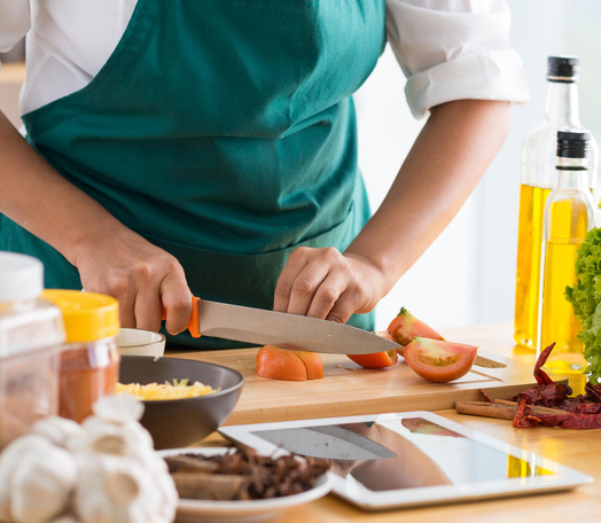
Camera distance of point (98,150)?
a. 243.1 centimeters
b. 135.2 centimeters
b. 135.2 centimeters
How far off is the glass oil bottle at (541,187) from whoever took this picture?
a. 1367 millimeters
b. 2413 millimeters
a. 1367 millimeters
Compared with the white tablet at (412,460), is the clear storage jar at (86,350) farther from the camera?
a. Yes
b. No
b. No
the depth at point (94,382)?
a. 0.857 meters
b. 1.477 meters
a. 0.857 meters
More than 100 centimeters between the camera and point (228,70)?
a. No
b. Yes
b. Yes
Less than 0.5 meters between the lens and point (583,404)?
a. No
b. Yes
a. No
